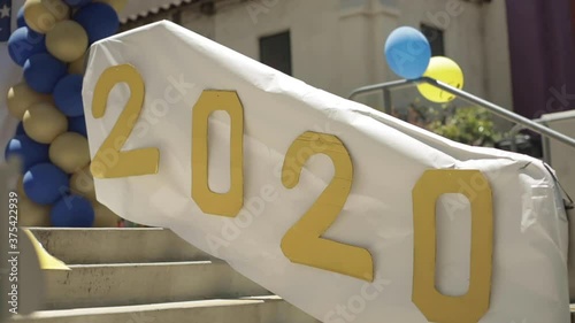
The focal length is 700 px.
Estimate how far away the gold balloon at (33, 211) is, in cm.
500.8
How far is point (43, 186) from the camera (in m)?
4.945
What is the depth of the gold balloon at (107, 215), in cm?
524.6
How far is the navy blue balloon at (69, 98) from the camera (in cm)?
498.8
